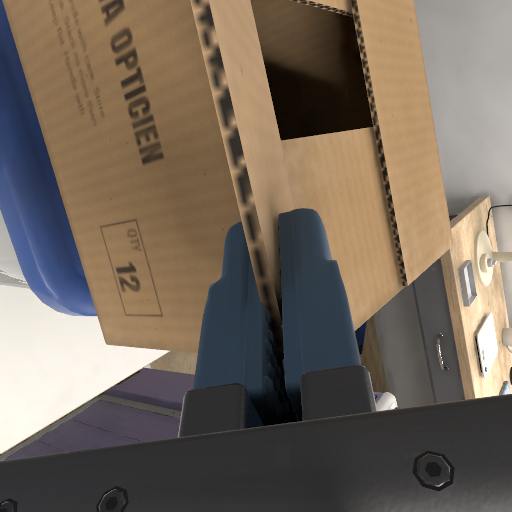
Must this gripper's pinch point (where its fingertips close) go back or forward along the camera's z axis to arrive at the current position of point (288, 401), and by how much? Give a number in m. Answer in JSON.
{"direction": "back", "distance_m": 0.031}

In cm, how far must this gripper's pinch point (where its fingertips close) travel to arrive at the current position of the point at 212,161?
8.6

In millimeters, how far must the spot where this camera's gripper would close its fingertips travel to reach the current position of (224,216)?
79

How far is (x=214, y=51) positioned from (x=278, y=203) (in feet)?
0.17

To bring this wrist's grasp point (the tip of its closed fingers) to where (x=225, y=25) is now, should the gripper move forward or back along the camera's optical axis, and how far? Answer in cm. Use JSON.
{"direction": "back", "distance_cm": 3.3}

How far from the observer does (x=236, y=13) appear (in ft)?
0.40

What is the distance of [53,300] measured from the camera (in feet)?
1.07

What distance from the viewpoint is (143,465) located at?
0.07 m

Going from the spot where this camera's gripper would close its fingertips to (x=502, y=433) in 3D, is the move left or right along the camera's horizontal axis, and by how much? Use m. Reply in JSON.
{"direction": "right", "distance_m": 0.022}

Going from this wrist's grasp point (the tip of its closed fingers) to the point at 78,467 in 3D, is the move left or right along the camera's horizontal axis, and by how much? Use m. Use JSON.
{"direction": "left", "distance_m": 0.036}

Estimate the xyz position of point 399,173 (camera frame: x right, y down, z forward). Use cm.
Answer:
(8.2, -4.7, 26.5)

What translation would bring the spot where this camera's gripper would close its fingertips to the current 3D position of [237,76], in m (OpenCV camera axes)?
(-0.013, -0.042, -0.030)

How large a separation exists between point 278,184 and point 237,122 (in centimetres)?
5.0

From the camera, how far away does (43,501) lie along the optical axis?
6.8cm

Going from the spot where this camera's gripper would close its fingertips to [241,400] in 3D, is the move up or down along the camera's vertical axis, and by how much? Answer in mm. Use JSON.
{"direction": "down", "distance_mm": 21}

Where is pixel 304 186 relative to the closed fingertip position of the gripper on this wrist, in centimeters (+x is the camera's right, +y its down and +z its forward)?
(1.2, -3.3, 6.7)

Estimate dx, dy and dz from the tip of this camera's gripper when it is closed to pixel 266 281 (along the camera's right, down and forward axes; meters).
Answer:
(-0.007, 0.002, -0.036)

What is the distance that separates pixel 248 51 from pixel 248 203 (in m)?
0.06

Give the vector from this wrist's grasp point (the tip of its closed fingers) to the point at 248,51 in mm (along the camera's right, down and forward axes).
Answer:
(-11, -61, 0)

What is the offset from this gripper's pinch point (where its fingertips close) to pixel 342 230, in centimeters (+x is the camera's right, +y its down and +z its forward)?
(3.2, -1.5, 8.9)
